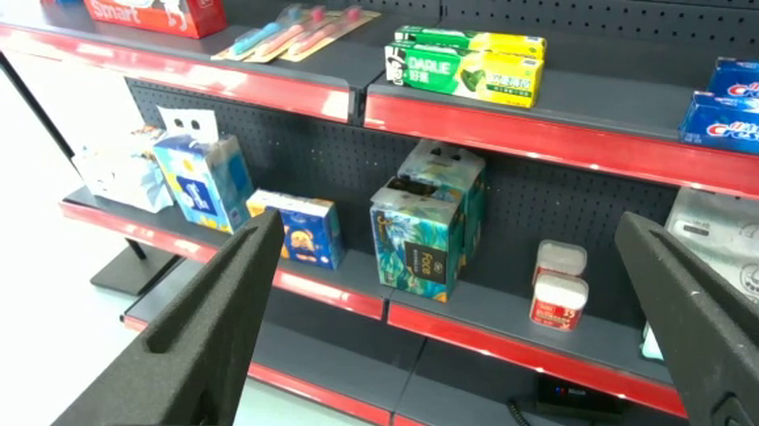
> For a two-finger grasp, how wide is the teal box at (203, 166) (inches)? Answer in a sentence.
The real width of the teal box at (203, 166) is roughly 6.0 in.
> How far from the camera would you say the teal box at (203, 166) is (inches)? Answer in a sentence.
The z-distance from the camera to the teal box at (203, 166) is 30.1 in.
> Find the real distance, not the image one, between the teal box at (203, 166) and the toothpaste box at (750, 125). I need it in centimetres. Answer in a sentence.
Taking depth into account, the teal box at (203, 166) and the toothpaste box at (750, 125) are 78.7 cm apart.
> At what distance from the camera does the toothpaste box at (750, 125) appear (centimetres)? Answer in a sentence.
From where the picture was taken, the toothpaste box at (750, 125) is about 39.7 cm away.
